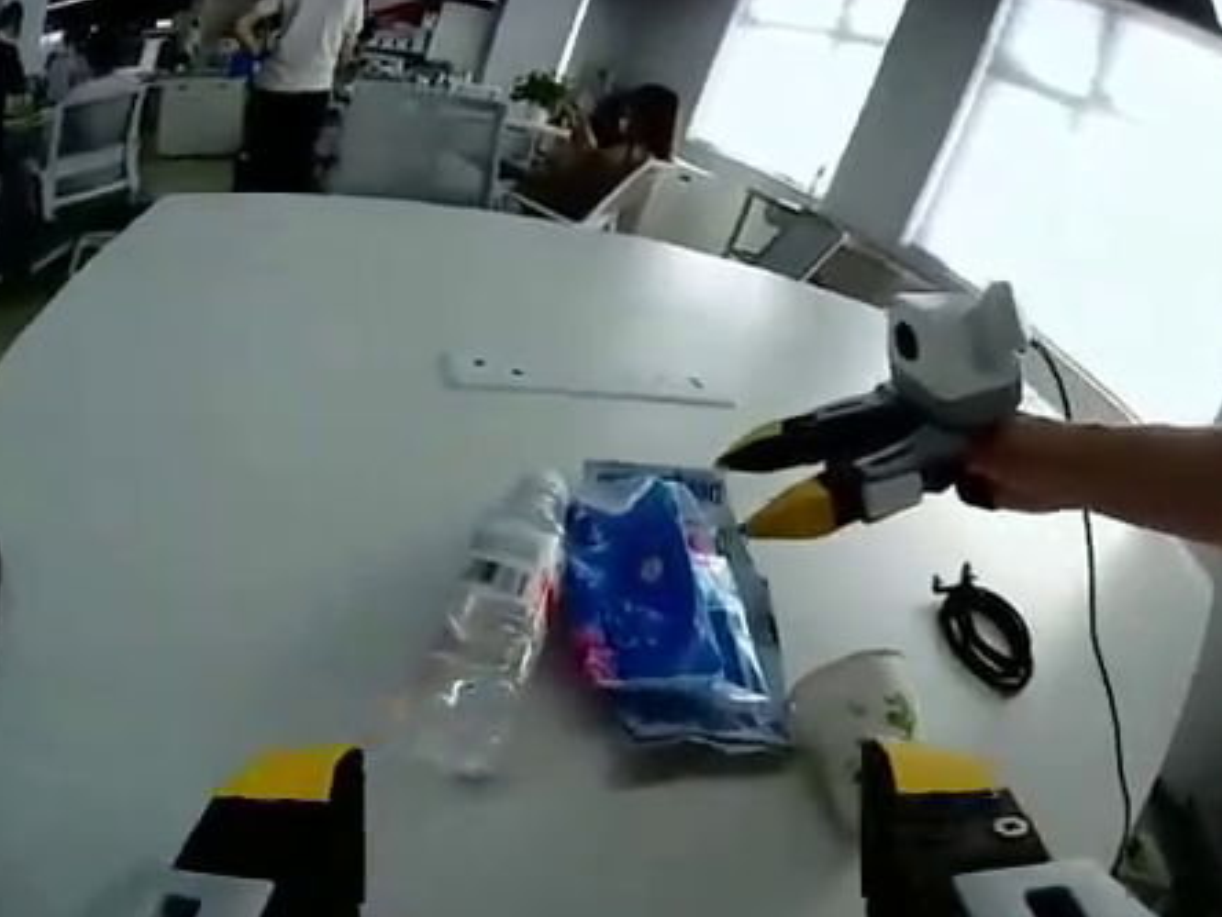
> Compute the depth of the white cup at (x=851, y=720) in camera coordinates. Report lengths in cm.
25.5 cm.
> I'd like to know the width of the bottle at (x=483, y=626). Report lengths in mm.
About 43 mm.
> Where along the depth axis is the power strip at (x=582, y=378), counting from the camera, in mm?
About 533 mm from the camera.
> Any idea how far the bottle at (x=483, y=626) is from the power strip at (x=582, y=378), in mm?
342 mm
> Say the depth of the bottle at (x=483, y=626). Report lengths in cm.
Depth: 23.3 cm.
